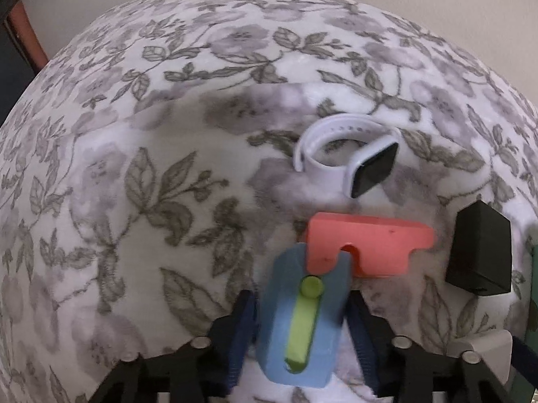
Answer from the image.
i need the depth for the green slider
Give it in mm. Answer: 107 millimetres.
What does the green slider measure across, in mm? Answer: 11 millimetres.
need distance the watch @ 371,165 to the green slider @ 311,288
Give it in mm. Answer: 68 millimetres.
